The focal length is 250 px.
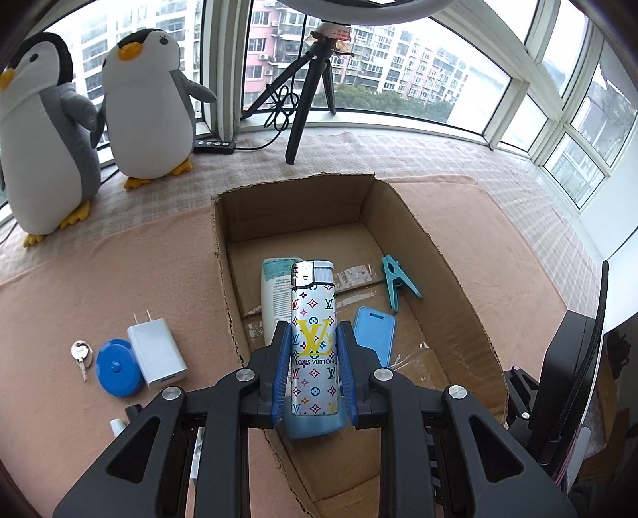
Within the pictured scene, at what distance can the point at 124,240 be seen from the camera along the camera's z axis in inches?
8.21

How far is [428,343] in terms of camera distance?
203mm

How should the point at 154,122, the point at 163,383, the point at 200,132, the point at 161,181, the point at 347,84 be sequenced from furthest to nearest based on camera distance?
the point at 347,84 → the point at 200,132 → the point at 161,181 → the point at 154,122 → the point at 163,383

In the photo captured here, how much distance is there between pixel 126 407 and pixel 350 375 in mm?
185

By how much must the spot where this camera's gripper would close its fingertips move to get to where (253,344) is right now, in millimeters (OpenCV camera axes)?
(-46, 27, 47)

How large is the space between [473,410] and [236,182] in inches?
12.22

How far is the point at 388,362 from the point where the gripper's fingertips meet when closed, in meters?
0.09

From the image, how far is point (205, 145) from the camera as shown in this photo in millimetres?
310

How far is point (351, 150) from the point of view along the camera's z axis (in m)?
0.38

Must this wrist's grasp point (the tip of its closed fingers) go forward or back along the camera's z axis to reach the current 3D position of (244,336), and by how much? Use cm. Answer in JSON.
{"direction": "forward", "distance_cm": 4.1}

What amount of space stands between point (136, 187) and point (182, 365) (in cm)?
25.3

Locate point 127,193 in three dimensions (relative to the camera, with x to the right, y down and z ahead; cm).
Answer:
(-25.0, -9.5, 24.9)

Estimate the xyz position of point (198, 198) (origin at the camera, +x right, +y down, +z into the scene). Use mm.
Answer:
(-138, -79, 262)

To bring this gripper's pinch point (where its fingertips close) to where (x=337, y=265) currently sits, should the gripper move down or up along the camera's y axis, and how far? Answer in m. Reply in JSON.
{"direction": "up", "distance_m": 0.033}

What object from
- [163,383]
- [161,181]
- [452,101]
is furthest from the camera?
[452,101]

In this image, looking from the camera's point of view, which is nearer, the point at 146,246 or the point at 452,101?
the point at 146,246

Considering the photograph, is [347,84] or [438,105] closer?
[347,84]

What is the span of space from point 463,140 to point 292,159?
24.35 inches

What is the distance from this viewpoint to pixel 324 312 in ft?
0.38

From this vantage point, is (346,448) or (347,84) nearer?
(346,448)

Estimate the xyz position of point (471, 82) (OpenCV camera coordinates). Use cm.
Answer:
(45.4, -52.6, 44.8)

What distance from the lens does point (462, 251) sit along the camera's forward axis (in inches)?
11.40

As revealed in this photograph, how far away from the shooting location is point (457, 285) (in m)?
0.17

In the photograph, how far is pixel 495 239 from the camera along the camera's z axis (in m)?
0.33

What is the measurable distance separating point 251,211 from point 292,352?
5.51 inches

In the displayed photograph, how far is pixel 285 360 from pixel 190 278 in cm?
15.0

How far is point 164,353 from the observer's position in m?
0.14
